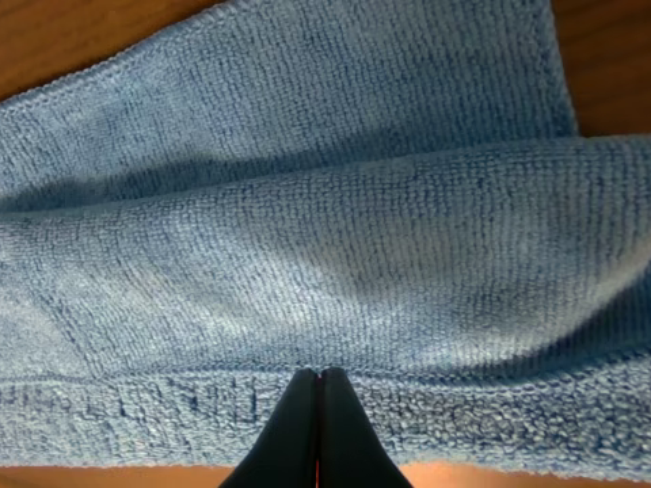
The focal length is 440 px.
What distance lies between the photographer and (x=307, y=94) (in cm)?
11.0

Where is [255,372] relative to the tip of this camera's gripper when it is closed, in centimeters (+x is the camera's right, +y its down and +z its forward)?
(-1.9, 0.4, 3.8)

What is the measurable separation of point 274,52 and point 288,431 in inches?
3.43

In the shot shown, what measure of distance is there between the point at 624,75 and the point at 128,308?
139 millimetres

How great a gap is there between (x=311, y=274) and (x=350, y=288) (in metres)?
0.010

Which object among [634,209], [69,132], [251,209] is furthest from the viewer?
[69,132]

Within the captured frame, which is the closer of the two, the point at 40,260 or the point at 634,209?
the point at 634,209

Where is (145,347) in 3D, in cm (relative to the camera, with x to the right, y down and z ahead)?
(-5.6, 3.2, 13.6)

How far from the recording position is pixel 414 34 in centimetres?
10.1

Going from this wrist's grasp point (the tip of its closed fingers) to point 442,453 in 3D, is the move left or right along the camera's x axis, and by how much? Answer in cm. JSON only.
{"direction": "right", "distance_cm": 3.3}

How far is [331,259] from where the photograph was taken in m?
0.104

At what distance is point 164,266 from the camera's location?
115mm

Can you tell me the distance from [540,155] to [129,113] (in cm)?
10.6

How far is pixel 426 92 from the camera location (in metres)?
0.104

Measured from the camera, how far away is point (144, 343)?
135 millimetres

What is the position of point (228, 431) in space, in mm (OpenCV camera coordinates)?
(-31, 59, 137)

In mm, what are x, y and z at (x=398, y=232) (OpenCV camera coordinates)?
(16, -3, 98)

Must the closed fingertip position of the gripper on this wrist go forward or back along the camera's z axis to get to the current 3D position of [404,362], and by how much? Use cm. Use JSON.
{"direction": "forward", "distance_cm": 2.1}

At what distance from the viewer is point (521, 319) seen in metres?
0.100

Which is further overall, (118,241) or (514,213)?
(118,241)

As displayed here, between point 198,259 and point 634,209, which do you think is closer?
point 634,209

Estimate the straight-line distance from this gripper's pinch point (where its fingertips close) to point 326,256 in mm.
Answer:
33

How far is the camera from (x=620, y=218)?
85 mm

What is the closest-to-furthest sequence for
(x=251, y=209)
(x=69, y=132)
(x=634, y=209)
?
1. (x=634, y=209)
2. (x=251, y=209)
3. (x=69, y=132)

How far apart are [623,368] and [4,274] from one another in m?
0.167

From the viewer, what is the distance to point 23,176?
0.136 metres

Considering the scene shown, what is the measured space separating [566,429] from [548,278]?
0.040 meters
